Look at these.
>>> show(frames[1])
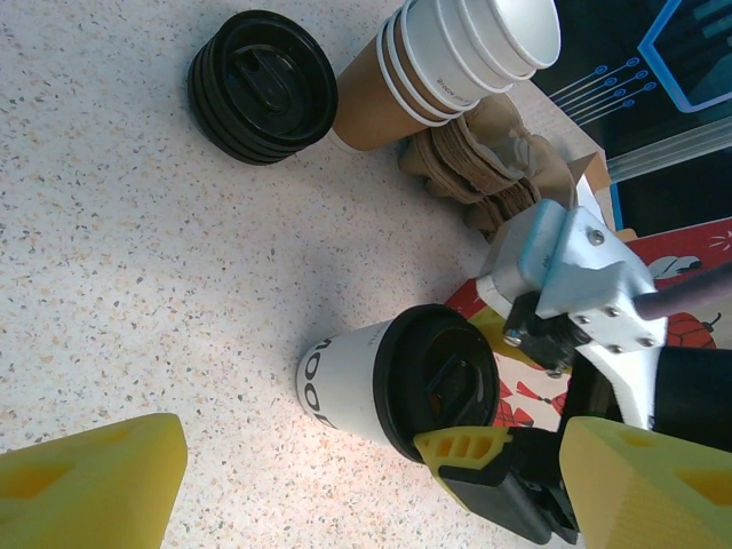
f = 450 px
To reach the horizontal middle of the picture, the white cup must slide left.
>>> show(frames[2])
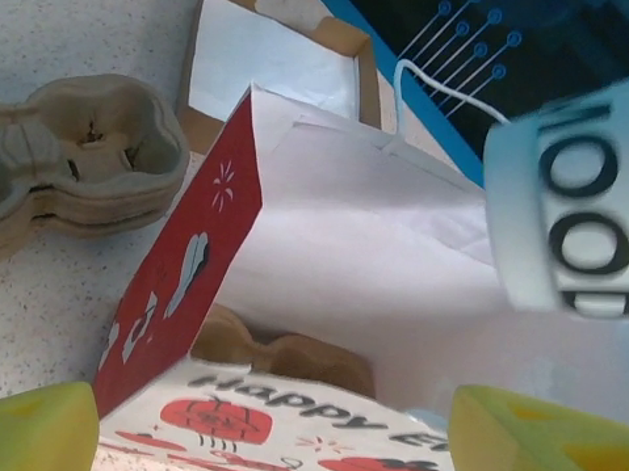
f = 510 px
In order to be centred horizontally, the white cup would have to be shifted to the left.
